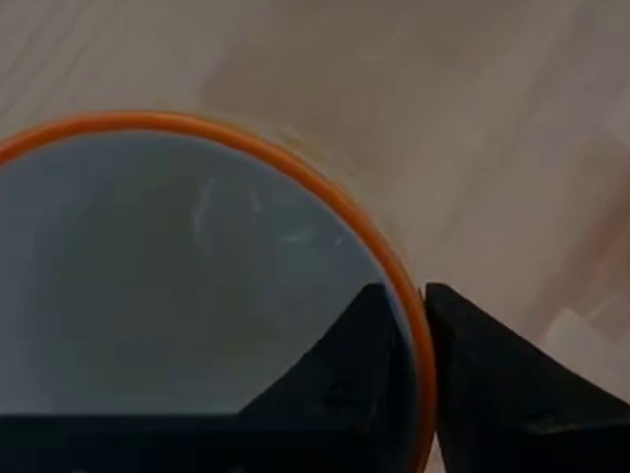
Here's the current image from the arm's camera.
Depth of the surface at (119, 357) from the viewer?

11.1 cm

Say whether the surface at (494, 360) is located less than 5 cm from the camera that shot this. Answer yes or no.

no

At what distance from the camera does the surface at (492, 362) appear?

7.0 cm

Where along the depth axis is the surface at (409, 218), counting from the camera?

20.2 cm

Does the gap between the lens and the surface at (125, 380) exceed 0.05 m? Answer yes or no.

yes

